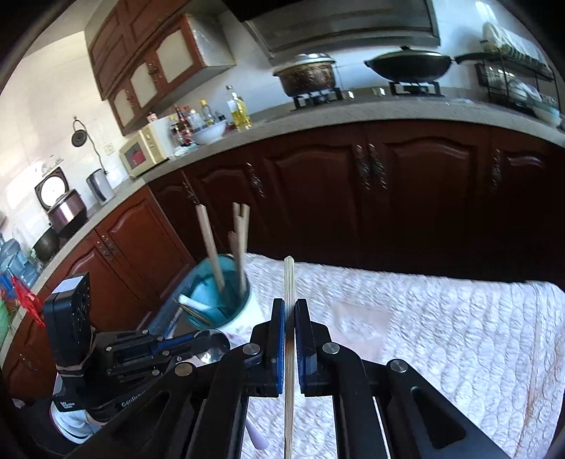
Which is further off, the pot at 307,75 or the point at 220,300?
pot
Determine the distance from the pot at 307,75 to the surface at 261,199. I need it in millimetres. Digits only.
525
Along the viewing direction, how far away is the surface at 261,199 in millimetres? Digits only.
856
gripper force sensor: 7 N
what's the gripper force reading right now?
7 N
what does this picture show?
a black robotic gripper over a white patterned table in a kitchen with dark wood cabinets.
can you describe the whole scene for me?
it's a kitchen with dark wood cabinets and a curved grey countertop holding pots, a pan, bottles and other kitchen items. in front is a table with a white patterned cover, and a teal and white container with utensils sits on it. a black gripper reaches in from the bottom, with a long wooden stick between its jaws.
